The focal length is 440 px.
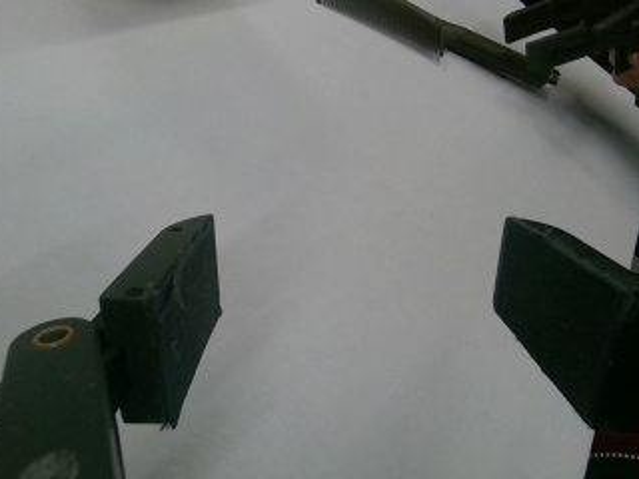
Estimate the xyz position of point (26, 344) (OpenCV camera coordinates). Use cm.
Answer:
(-4.4, 1.6, 6.4)

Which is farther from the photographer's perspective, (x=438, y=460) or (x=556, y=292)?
(x=438, y=460)

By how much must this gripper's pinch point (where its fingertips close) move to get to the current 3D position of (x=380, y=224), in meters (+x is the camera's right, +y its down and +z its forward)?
(0.023, -0.015, 0.106)

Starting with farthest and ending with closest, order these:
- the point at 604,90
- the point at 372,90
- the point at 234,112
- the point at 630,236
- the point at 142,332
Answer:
the point at 604,90 > the point at 630,236 > the point at 372,90 > the point at 234,112 > the point at 142,332

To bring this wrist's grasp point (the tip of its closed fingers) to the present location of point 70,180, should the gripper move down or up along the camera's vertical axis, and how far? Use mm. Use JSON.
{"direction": "up", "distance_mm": 30}

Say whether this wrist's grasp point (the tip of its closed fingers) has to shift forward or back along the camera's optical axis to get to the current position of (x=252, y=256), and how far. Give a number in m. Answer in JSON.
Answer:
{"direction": "forward", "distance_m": 0.066}

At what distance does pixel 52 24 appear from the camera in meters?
0.200

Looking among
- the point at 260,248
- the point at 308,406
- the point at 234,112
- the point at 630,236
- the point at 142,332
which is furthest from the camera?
the point at 630,236

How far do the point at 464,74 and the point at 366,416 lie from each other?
28.6cm

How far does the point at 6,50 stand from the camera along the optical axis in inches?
7.18

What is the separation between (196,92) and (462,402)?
190 millimetres

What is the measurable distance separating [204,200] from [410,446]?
12.8 centimetres

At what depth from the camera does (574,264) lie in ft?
0.271

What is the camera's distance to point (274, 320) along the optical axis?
169 mm

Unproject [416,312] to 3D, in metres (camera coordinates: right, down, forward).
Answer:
(0.044, 0.034, 0.200)

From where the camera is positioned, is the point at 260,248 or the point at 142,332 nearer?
the point at 142,332

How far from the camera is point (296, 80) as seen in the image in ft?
0.829

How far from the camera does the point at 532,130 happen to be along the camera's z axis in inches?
13.51

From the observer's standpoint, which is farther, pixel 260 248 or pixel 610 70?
pixel 610 70

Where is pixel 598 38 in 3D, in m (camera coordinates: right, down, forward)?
(0.200, -0.144, 0.311)

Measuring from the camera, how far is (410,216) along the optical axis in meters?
0.232

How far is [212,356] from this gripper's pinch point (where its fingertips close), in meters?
0.069

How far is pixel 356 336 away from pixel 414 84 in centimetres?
20.2

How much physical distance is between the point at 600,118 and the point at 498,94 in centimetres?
13.3

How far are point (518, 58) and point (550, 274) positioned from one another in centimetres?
33.4

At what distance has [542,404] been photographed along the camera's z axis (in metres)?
0.203

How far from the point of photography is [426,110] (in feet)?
0.967
